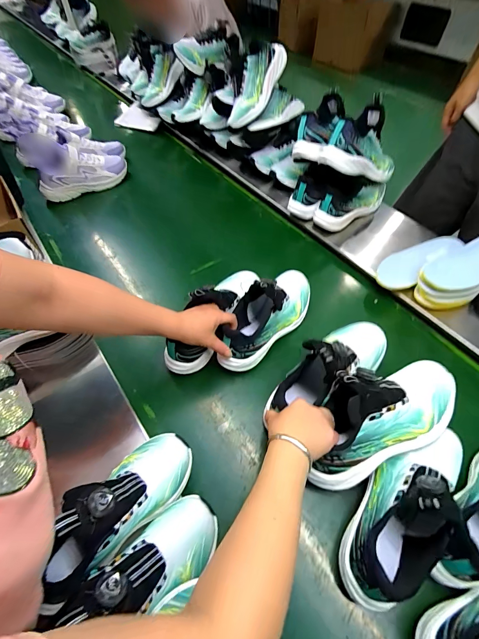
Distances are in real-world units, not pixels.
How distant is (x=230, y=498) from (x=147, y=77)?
125.2 cm

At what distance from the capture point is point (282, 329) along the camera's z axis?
1.942ft

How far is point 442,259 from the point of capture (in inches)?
26.17

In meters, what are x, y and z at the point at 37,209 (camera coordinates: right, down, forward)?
(-0.571, -0.312, 0.870)

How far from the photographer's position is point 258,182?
89.5 cm

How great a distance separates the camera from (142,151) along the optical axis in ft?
3.980

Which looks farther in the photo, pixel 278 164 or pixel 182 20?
pixel 182 20

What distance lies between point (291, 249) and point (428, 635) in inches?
29.21

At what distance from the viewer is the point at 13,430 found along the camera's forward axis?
25.5 centimetres

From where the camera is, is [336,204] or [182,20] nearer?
[336,204]

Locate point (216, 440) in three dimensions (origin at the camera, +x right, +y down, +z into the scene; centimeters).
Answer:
(-3.8, 20.0, 50.9)

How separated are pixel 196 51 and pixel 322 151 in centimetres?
54.1

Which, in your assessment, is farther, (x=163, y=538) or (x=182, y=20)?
(x=182, y=20)

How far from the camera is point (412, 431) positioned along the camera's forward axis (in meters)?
0.426

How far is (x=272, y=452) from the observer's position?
1.135 ft

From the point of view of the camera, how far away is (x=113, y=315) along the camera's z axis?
0.399m

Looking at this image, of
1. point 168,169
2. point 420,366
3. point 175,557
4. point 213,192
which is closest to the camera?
point 175,557

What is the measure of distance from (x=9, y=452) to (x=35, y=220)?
84.2 cm

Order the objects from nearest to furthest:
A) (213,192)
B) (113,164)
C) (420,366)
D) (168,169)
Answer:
(420,366) < (113,164) < (213,192) < (168,169)

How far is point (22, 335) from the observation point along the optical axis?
48.6 cm

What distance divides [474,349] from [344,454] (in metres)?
0.379

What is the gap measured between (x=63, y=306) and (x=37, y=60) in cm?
210.8

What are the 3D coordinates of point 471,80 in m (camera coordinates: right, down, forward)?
(0.573, -0.591, 0.759)
